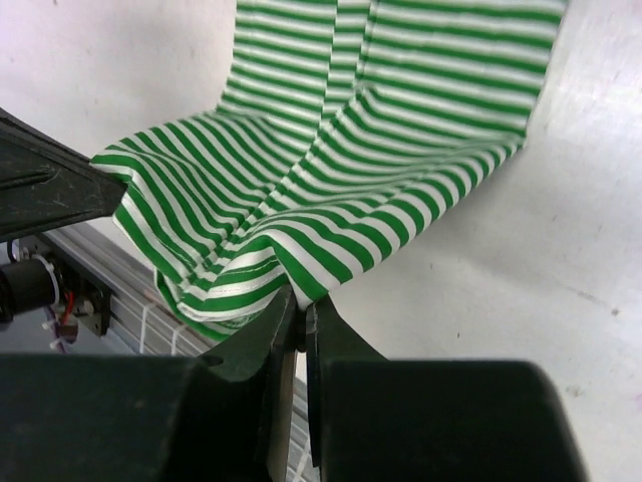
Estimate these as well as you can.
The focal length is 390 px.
1. quick q: the spot at pixel column 416, row 89 under 0.09 m from the cam? True or false?
False
2. Is the spot at pixel column 21, row 25 or is the spot at pixel column 617, row 372 the farther one from the camera?
The spot at pixel column 21, row 25
3. Work out which of the spot at pixel column 592, row 96 and the spot at pixel column 29, row 19 is closer to the camera.
The spot at pixel column 592, row 96
4. So how far away from us is the spot at pixel column 428, row 221 in this picture?
0.153 m
5. I want to know how far the spot at pixel column 547, row 48 is from the camera.
0.176 m
6. how far between the spot at pixel column 416, row 89 and the spot at pixel column 29, row 19
0.435 m
